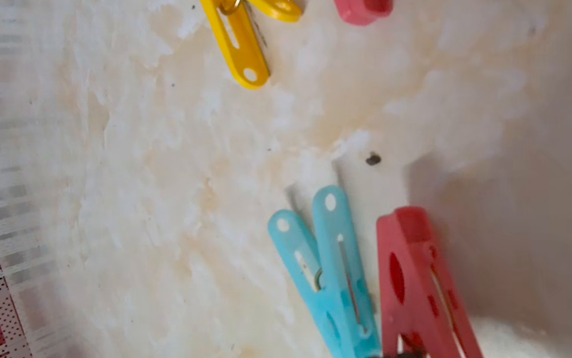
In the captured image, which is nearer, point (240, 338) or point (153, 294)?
point (240, 338)

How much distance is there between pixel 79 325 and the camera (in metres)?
0.436

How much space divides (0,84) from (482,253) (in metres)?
0.481

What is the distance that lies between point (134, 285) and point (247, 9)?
0.214 m

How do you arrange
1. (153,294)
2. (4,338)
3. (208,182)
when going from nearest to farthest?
1. (208,182)
2. (153,294)
3. (4,338)

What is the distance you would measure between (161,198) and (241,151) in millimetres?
84

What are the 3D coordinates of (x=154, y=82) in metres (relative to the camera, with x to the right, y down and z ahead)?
(-0.059, -0.043, 0.206)

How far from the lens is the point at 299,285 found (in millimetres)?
133

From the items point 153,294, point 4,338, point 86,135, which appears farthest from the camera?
point 4,338

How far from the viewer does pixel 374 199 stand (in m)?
0.114

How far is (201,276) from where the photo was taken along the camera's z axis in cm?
21.5

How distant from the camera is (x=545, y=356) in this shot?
0.081m

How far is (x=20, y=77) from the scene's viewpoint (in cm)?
38.7

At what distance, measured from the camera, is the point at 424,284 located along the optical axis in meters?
0.085

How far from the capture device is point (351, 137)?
116mm

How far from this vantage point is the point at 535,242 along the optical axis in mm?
78

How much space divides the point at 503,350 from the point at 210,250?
0.470ft

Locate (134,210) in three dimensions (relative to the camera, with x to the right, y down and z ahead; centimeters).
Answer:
(-8.6, 1.7, 26.4)

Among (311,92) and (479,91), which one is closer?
(479,91)

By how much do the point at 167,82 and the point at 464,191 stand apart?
15.1 cm

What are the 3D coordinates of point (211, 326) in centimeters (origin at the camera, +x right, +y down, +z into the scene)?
(-3.6, 7.2, 22.0)

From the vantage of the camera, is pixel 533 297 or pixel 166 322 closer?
pixel 533 297

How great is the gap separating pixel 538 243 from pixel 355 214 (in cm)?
5.6
